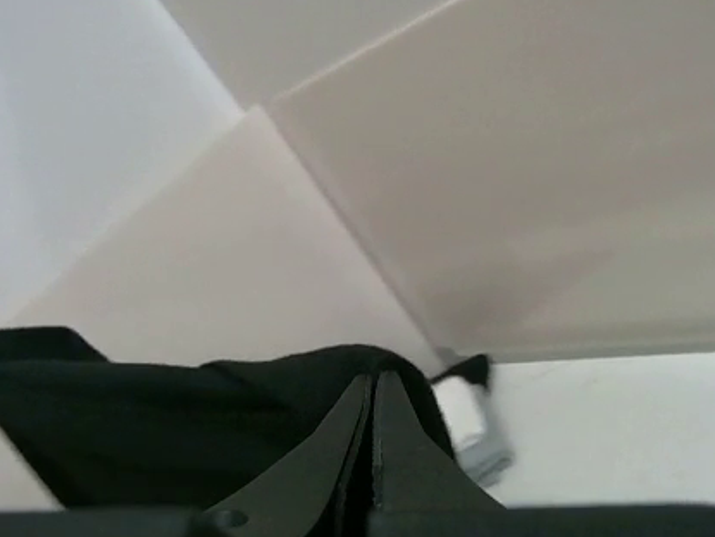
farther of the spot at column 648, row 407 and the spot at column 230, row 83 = spot at column 230, row 83
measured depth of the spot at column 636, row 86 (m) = 0.706
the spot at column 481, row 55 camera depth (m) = 0.785
